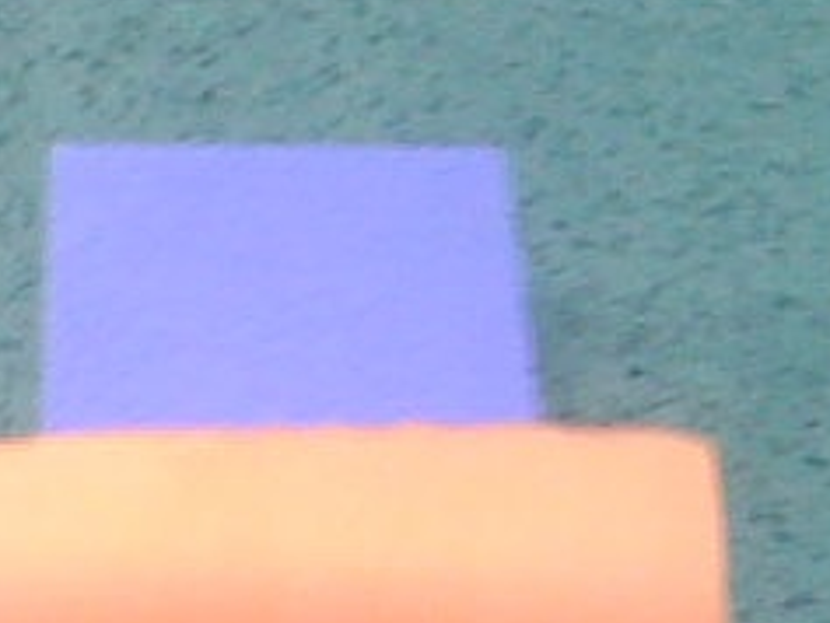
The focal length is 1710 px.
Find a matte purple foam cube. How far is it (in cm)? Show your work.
Location: (232, 281)
Edges: (47, 287), (523, 287)
Span in pixels = 523 − 47 = 476 px
Real span ≈ 5.9 cm
Distance = focal length × real span / span in pixels = 1710 × 5.9 / 476 = 21.2 cm
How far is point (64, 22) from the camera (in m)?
0.318
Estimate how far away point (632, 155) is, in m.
0.303
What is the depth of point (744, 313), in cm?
28.6
